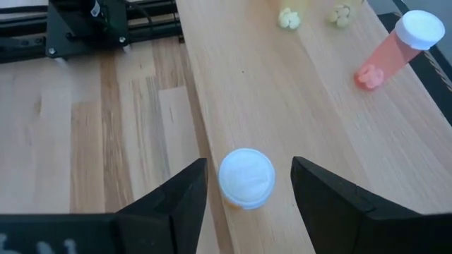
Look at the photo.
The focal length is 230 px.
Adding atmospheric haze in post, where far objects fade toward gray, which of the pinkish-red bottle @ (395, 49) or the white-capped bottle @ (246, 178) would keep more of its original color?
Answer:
the white-capped bottle
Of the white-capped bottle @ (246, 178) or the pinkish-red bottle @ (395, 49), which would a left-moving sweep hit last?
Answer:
the white-capped bottle
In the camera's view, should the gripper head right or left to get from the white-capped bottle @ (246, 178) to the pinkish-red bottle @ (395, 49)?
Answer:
right
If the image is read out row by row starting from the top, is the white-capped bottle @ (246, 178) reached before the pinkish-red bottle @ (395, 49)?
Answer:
no
